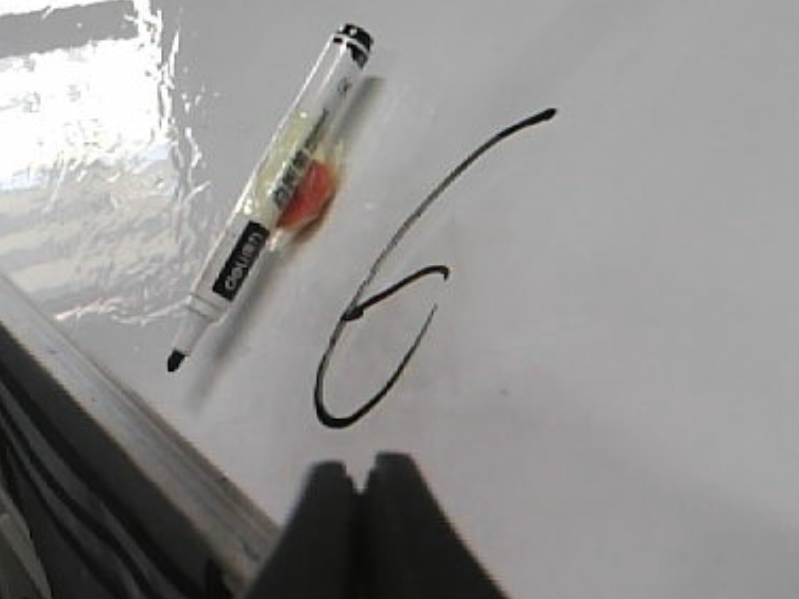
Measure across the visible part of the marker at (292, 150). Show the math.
Physical size ≈ 13.8 cm
Opposite edges: (169, 370), (360, 30)
Size in pixels = √((360 − 169)² + (370 − 30)²) = 390 px
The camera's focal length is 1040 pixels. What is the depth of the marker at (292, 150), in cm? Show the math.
Depth = focal length × physical size ÷ size in pixels = 1040 × 13.8 ÷ 390 = 36.8 cm
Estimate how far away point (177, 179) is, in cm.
45.8
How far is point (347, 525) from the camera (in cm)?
9.5
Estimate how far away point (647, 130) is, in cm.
29.4
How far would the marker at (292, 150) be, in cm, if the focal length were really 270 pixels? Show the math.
Depth = focal length × physical size ÷ size in pixels = 270 × 13.8 ÷ 390 = 9.6 cm
